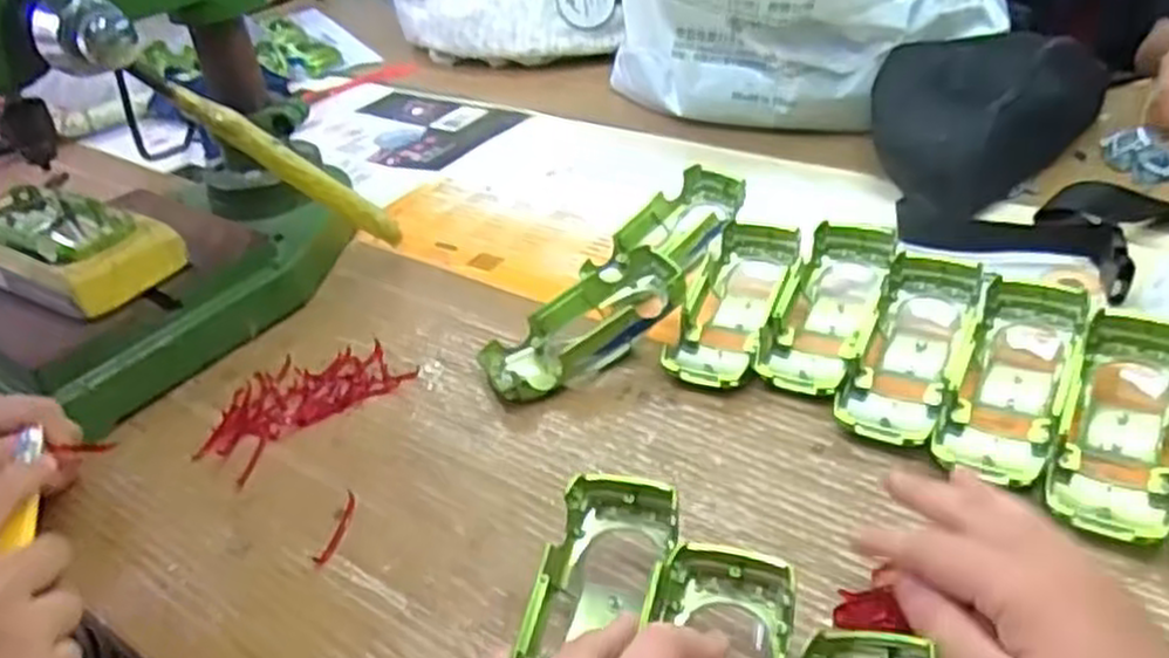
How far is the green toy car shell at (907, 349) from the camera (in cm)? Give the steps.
Edges: (953, 261), (874, 440)
Actual span ≈ 11.1 cm
Span in pixels = √((953 - 874)² + (440 - 261)²) = 196 px
Focal length ≈ 900 px
Depth = focal length · actual span / span in pixels = 900 · 11.1 / 196 = 51.0 cm
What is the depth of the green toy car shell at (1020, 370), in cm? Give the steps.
Edges: (1050, 284), (985, 480)
Actual span ≈ 10.8 cm
Span in pixels = √((1050 - 985)² + (480 - 284)²) = 206 px
Depth = focal length · actual span / span in pixels = 900 · 10.8 / 206 = 47.2 cm
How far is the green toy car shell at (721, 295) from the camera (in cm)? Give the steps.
Edges: (764, 225), (696, 386)
Actual span ≈ 10.9 cm
Span in pixels = √((764 - 696)² + (386 - 225)²) = 175 px
Depth = focal length · actual span / span in pixels = 900 · 10.9 / 175 = 56.1 cm
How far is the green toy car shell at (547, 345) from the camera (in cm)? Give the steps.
Edges: (492, 391), (675, 263)
Actual span ≈ 13.7 cm
Span in pixels = √((675 - 492)² + (391 - 263)²) = 223 px
Depth = focal length · actual span / span in pixels = 900 · 13.7 / 223 = 55.3 cm
